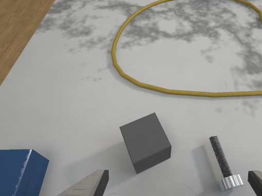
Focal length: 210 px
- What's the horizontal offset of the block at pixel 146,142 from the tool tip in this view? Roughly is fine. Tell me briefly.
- Looks like 22 millimeters to the left.
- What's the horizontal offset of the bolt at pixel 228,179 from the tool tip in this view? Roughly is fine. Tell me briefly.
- Looks like 42 millimeters to the right.
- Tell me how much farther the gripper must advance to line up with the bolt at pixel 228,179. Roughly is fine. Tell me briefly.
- 31 millimeters forward.
